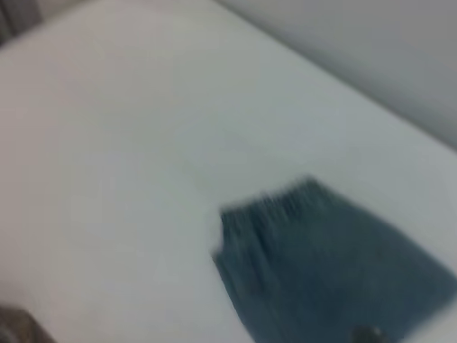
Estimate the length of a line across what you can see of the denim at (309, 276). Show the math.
True span ≈ 22.7 cm
Edge pixels: (246, 327), (381, 221)
Span in pixels = √((381 − 246)² + (327 − 221)²) = 172 px
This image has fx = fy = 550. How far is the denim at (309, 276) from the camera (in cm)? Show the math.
Distance from the camera = focal length × true span ÷ span in pixels = 550 × 22.7 ÷ 172 = 72.6 cm
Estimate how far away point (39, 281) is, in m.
0.684
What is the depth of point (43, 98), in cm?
83.6
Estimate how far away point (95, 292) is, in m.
0.678
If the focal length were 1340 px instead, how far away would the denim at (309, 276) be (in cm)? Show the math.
Distance from the camera = focal length × true span ÷ span in pixels = 1340 × 22.7 ÷ 172 = 176.8 cm
